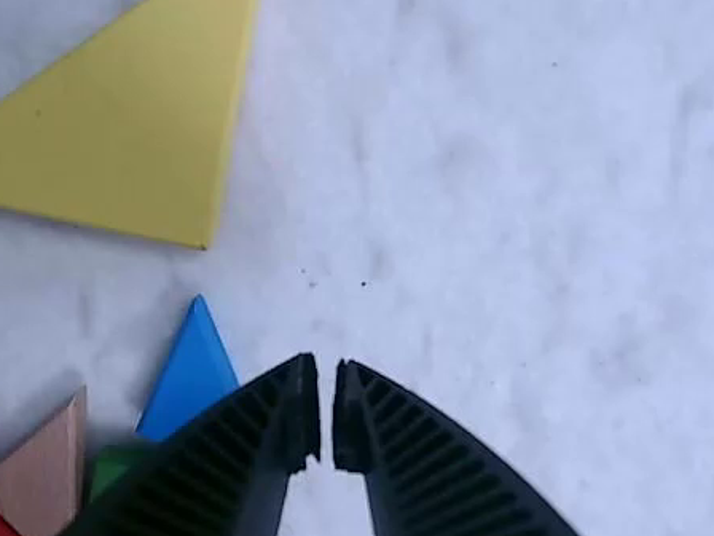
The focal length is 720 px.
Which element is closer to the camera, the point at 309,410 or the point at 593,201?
the point at 309,410

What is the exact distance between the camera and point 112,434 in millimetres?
172

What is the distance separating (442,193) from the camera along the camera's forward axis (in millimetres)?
162

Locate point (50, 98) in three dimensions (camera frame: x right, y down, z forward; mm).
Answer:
(-64, -35, 150)

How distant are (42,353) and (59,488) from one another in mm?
32

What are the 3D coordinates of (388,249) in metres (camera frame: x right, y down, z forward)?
(0.007, -0.004, 0.164)

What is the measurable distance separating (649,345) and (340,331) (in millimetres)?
71

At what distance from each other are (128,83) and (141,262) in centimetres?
4.0

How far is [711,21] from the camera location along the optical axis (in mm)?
156

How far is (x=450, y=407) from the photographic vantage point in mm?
171

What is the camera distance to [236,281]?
0.165m

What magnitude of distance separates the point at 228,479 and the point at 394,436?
1.00 inches

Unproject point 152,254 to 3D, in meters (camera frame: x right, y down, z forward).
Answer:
(-0.047, -0.003, 0.164)

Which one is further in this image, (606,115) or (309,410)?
(606,115)

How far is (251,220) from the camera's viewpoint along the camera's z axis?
0.163 metres

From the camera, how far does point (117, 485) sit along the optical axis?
0.097m

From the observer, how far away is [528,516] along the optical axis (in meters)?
0.093

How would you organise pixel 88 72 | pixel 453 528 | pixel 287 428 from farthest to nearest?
pixel 88 72 → pixel 287 428 → pixel 453 528

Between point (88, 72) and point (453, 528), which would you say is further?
point (88, 72)

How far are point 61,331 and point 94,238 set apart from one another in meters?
0.024

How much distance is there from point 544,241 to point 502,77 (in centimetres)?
3.7

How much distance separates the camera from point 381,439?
109 millimetres

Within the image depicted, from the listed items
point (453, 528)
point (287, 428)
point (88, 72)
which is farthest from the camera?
point (88, 72)
